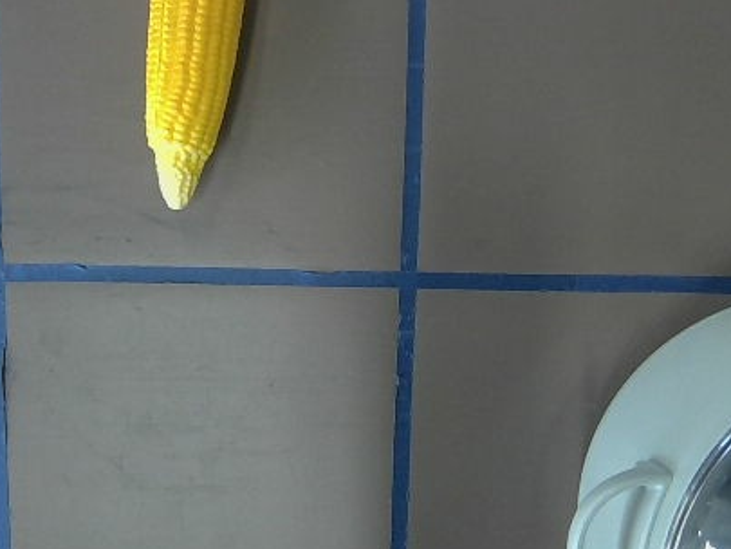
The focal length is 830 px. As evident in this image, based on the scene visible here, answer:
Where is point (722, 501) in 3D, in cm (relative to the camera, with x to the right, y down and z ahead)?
(19.1, 12.1, 45.2)

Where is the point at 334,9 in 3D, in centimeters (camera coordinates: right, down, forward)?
(-1.7, -14.7, 46.9)

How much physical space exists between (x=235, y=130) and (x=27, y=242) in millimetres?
136

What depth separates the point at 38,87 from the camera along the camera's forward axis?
465 mm

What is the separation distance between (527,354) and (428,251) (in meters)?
0.084

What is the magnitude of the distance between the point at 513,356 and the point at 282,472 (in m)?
0.152

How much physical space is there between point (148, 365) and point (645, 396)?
0.907 ft

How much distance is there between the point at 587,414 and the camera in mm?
495

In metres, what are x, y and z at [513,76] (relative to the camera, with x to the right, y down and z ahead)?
(0.083, -0.111, 0.475)

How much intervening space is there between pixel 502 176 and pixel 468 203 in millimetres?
25

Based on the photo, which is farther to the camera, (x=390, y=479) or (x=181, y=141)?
(x=390, y=479)

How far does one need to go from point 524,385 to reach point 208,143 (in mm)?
227

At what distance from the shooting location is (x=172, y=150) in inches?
17.15

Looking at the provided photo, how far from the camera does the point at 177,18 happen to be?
426 millimetres

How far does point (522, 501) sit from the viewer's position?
0.498 meters

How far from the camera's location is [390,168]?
47.8cm

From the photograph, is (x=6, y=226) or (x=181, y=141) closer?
(x=181, y=141)

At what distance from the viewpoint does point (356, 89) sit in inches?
18.63

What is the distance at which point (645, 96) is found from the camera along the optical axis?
1.572 feet

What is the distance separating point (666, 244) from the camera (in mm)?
488
